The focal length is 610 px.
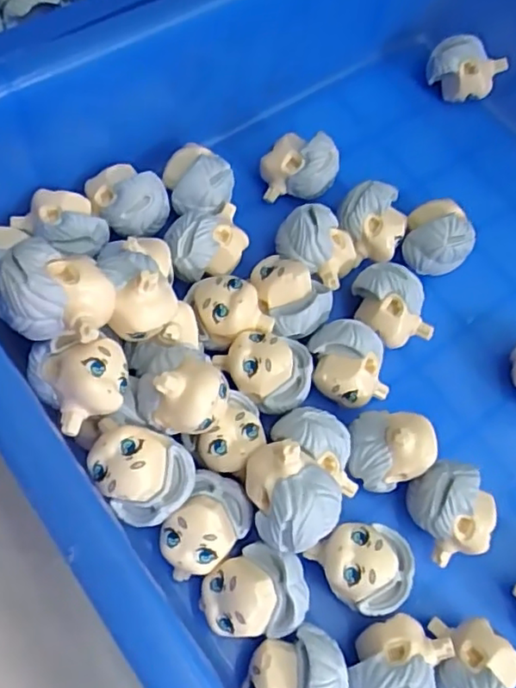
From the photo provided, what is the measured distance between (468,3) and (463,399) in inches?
6.33

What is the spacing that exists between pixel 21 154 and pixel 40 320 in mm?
71

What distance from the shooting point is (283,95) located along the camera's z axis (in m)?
0.244

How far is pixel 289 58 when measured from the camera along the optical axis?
23.1 cm

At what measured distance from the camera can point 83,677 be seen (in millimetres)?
166

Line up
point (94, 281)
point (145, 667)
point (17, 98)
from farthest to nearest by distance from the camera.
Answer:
1. point (17, 98)
2. point (94, 281)
3. point (145, 667)

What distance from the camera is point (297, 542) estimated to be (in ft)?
0.518

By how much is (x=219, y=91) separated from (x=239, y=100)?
0.012 m

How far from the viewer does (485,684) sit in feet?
0.522

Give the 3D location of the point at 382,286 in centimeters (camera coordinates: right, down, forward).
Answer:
(4.0, -1.9, 20.0)

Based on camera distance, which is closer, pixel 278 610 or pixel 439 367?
pixel 278 610

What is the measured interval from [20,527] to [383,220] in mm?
152

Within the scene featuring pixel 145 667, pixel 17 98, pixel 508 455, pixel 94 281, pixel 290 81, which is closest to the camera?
pixel 145 667

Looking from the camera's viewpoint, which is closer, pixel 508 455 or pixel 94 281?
pixel 94 281

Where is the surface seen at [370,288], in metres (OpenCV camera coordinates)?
(0.037, -0.018, 0.202)

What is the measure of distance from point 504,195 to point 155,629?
21.0cm

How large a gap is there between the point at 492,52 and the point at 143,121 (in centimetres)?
14.6

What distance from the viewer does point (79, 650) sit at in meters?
0.167

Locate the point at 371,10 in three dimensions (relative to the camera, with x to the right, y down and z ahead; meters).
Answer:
(0.044, -0.129, 0.237)

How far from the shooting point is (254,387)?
184 mm

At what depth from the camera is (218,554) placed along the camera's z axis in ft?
0.534

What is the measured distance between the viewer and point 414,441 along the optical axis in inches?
6.94

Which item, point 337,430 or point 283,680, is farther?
point 337,430
